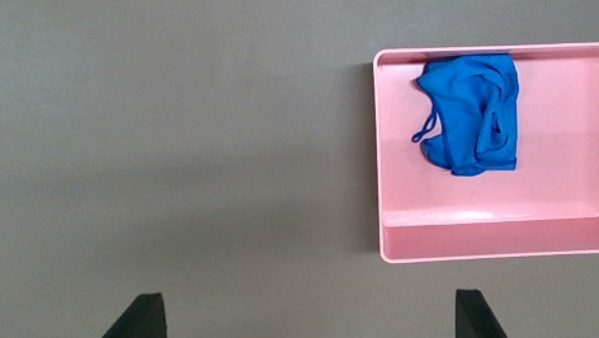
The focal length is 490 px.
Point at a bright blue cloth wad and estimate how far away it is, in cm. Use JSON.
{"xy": [471, 90], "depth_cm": 60.4}
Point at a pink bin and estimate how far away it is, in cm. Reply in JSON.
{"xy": [581, 195], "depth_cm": 66.4}
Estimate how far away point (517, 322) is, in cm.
68.0
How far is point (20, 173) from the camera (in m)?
0.65
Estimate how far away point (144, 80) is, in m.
0.64
